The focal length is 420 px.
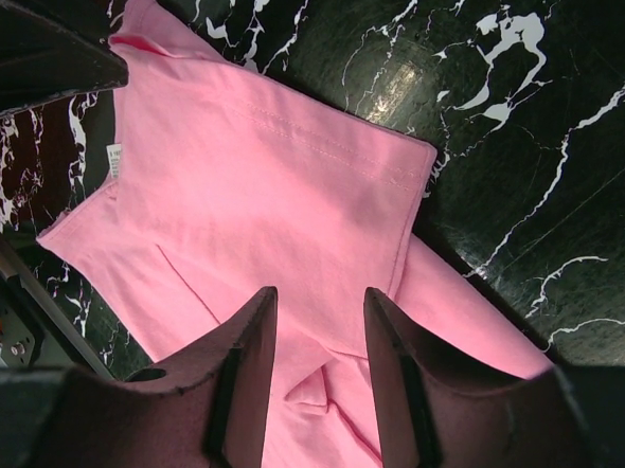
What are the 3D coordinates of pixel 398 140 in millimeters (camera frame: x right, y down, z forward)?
(38, -41, 182)

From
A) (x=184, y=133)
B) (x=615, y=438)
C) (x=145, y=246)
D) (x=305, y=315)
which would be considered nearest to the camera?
(x=615, y=438)

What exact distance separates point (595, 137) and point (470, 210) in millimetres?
53

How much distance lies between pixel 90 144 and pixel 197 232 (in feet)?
0.426

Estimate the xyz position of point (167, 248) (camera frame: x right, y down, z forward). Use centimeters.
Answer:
(-9.2, 0.9, 26.7)

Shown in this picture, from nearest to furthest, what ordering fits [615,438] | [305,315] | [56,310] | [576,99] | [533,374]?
[615,438] → [576,99] → [533,374] → [305,315] → [56,310]

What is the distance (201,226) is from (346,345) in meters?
0.108

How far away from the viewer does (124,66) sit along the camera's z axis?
0.667ft

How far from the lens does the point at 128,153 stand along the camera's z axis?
25.8 centimetres

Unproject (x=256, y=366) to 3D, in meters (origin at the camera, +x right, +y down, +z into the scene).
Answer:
(-0.014, 0.033, 0.103)

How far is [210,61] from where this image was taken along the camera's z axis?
0.207m

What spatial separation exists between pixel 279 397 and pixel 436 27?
20.1 centimetres

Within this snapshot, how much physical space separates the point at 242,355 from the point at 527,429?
0.201ft

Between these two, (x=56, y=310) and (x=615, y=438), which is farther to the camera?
(x=56, y=310)

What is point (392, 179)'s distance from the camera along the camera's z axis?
18.2 centimetres

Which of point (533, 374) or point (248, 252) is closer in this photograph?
point (533, 374)

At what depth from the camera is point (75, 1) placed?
0.205m

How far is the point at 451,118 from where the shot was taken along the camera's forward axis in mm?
176

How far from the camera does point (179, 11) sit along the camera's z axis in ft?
0.771

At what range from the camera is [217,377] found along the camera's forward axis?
7.3 centimetres

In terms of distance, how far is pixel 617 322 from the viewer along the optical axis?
16.2 centimetres

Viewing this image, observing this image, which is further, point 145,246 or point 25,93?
point 145,246

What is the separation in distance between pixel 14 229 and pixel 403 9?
0.405 metres
